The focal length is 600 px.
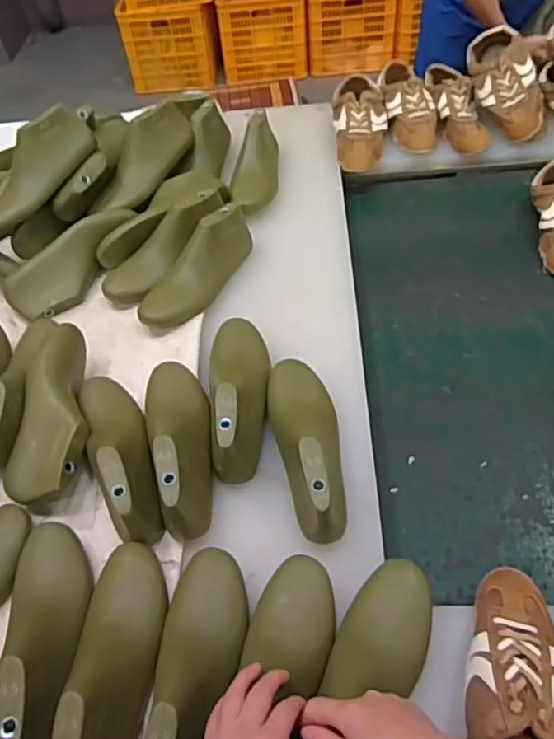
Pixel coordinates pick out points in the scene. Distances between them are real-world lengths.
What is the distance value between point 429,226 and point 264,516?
64.5 cm

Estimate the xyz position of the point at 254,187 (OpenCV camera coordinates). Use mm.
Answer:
(-41, -328, 1094)

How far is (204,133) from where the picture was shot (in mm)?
1152

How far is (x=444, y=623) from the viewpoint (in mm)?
619

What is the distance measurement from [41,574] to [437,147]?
99.5cm

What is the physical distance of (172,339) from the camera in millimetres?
902

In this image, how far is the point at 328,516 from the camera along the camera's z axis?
627 millimetres

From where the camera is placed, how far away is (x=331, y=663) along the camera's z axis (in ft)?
1.818

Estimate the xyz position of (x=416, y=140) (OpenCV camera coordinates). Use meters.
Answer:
(0.264, -0.433, 1.157)

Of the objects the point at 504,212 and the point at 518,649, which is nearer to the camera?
the point at 518,649

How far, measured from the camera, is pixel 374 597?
59.2cm

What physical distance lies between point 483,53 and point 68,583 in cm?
120.9

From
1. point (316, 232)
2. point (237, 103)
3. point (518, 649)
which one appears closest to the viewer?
point (518, 649)

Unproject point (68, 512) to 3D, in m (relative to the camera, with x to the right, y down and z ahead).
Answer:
(-0.258, 0.176, 0.726)

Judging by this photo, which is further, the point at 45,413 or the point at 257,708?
the point at 45,413

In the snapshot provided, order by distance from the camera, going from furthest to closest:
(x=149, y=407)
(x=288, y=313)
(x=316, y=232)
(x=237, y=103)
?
(x=237, y=103), (x=316, y=232), (x=288, y=313), (x=149, y=407)

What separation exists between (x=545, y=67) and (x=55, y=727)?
135.2cm

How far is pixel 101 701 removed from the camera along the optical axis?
1.725 feet

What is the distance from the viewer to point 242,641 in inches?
22.88

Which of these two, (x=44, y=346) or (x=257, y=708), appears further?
(x=44, y=346)

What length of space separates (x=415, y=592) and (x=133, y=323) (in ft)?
1.918

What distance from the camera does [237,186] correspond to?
1.081m

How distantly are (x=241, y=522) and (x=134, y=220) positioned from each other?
0.541 m
